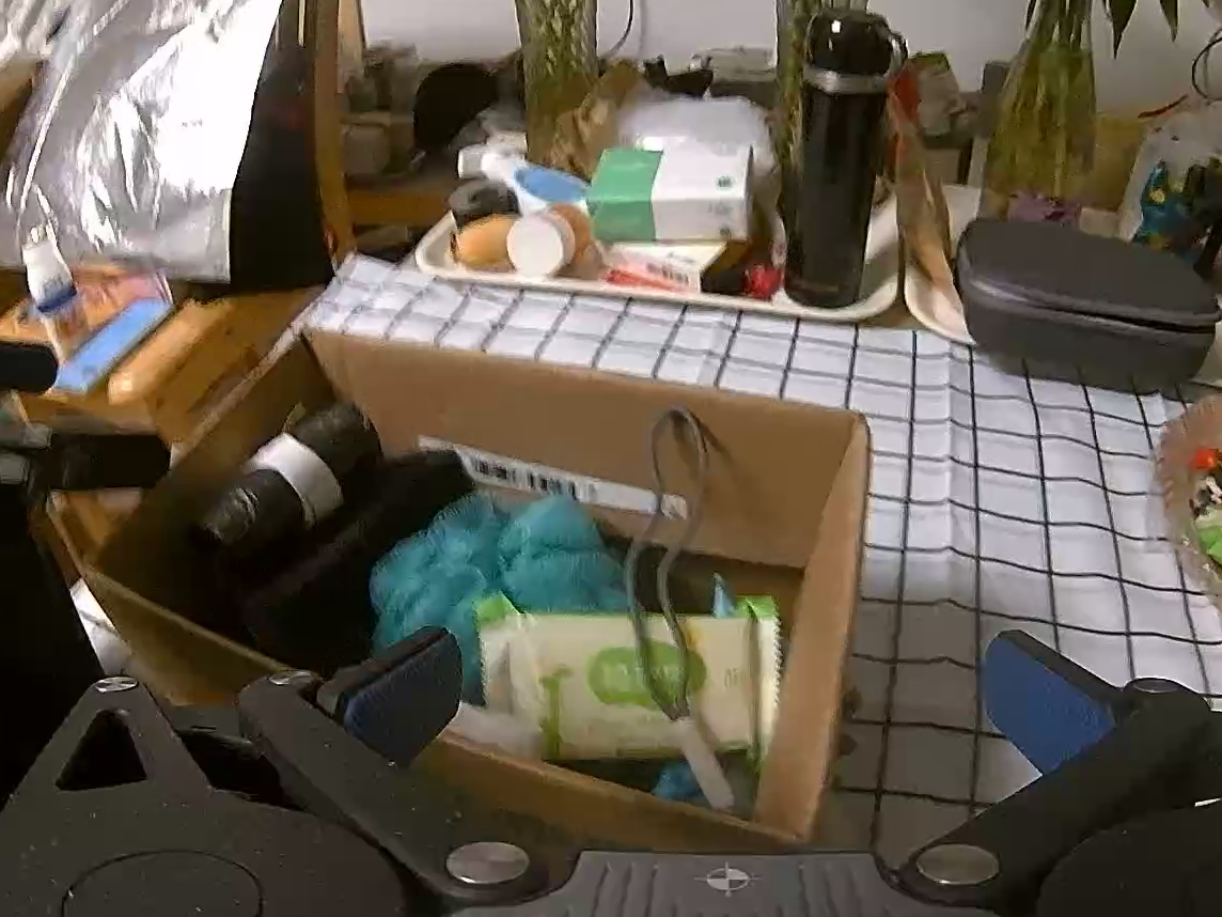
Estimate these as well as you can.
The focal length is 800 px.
Q: Tell me if the dark bottle seen at (858, 53) is wider than 3 centimeters.
A: Yes.
Q: From this vantage point, how far off is the tray seen at (437, 261)? Report lengths in centimetres.
A: 68.3 centimeters.
